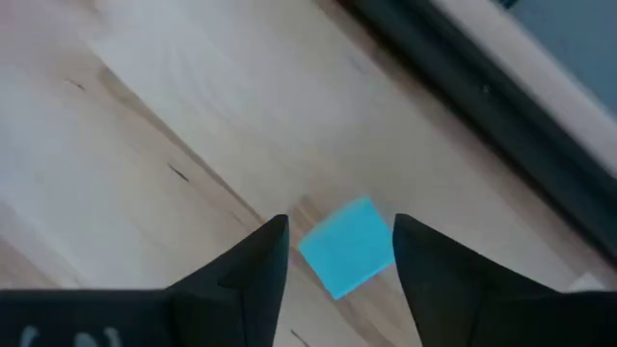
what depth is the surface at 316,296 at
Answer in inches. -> Roughly 6.2 inches.
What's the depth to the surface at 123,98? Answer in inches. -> Roughly 6.2 inches.
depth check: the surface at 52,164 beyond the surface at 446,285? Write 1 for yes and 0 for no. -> 1
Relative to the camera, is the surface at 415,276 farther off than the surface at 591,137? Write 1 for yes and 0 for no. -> 0
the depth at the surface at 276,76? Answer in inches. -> Roughly 6.0 inches.
